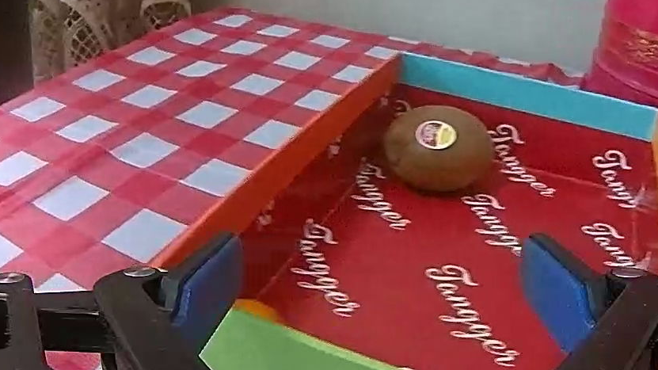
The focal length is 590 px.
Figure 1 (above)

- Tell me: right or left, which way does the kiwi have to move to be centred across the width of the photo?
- left
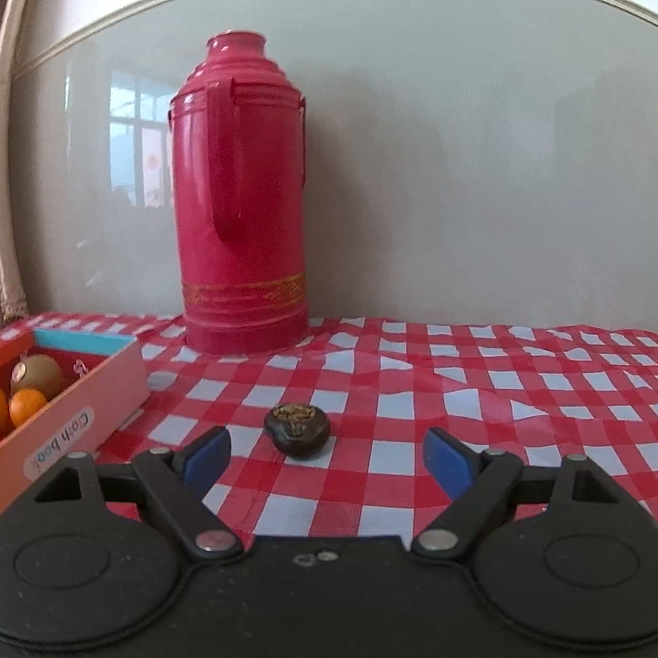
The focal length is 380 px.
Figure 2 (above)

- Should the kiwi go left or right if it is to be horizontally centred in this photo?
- right
